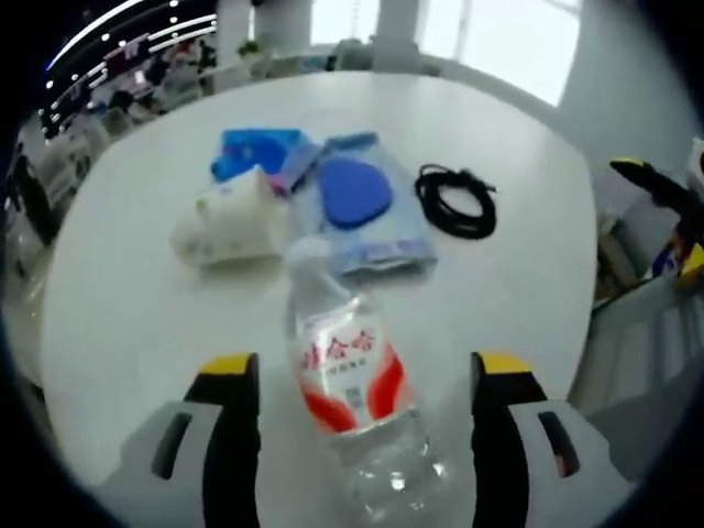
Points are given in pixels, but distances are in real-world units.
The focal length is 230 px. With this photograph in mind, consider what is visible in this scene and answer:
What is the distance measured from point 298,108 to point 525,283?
0.533 m

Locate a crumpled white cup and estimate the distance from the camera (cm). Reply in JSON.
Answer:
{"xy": [229, 223], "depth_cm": 13.6}

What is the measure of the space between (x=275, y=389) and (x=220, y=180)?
0.244 meters

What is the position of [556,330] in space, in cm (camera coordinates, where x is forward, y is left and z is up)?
(16.1, -18.9, -7.1)

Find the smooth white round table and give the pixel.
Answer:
(132, 319)

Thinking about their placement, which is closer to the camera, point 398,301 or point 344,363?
point 344,363

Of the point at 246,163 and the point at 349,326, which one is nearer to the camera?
the point at 349,326

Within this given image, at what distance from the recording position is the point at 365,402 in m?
0.080

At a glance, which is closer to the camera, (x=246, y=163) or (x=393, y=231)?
(x=393, y=231)

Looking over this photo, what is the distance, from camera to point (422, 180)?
26.5 centimetres

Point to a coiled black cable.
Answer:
(455, 202)

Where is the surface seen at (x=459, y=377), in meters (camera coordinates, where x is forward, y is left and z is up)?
(0.137, -0.067, -0.083)

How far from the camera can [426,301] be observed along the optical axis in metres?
0.174

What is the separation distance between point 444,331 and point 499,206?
20.7 centimetres

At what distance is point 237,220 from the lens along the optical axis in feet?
0.446

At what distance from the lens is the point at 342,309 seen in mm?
107

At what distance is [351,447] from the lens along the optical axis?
105mm

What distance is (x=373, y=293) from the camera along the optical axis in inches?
6.86

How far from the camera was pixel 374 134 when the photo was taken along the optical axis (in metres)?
0.291

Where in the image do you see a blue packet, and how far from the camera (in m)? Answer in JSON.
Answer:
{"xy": [255, 151], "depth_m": 0.234}

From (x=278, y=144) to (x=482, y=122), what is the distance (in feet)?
2.087
